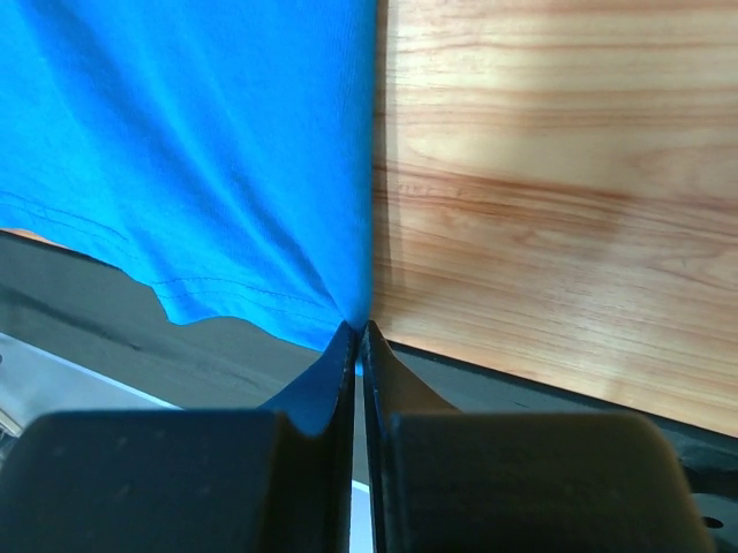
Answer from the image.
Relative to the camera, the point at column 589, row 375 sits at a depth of 12.6 centimeters.
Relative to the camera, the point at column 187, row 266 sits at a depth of 16.9 centimeters.
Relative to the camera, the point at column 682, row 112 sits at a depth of 7.7 centimeters.
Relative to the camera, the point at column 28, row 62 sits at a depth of 13.9 centimeters.
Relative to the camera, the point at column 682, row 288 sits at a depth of 9.8 centimeters.
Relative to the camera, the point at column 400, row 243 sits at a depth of 12.5 centimeters.
